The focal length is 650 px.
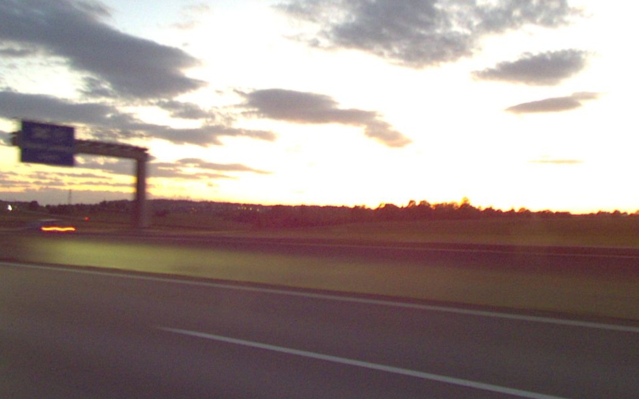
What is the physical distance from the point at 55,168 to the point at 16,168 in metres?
2.85

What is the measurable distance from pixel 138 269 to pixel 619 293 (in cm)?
1066

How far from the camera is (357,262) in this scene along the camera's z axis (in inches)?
461

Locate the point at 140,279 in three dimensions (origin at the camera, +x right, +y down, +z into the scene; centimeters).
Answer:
(-403, 173, 1442)

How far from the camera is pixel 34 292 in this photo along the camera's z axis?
11992 mm

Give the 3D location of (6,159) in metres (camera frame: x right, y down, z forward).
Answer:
(-21.04, -2.61, 42.89)

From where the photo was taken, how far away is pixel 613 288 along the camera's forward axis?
9.01 meters

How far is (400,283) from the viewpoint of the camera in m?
11.0

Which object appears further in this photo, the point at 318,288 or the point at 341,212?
the point at 341,212

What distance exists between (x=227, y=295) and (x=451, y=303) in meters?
3.85

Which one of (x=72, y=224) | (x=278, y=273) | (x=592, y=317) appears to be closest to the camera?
(x=592, y=317)

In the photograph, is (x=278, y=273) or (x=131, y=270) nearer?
(x=278, y=273)

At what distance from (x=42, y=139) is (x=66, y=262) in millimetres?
29814

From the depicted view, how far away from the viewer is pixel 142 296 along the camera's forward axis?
11.3m

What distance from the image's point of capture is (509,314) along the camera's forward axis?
915 cm

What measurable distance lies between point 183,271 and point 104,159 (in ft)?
123

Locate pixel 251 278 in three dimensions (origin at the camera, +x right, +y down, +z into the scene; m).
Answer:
(-1.38, 1.56, 13.14)

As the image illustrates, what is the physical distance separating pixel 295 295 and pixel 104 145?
138 ft

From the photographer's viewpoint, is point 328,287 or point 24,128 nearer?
point 328,287

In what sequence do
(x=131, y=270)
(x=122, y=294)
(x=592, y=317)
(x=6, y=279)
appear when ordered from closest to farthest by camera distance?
(x=592, y=317) < (x=122, y=294) < (x=6, y=279) < (x=131, y=270)

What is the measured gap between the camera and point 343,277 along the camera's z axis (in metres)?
11.8

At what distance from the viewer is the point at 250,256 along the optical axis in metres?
13.4

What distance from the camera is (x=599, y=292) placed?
9.17 meters
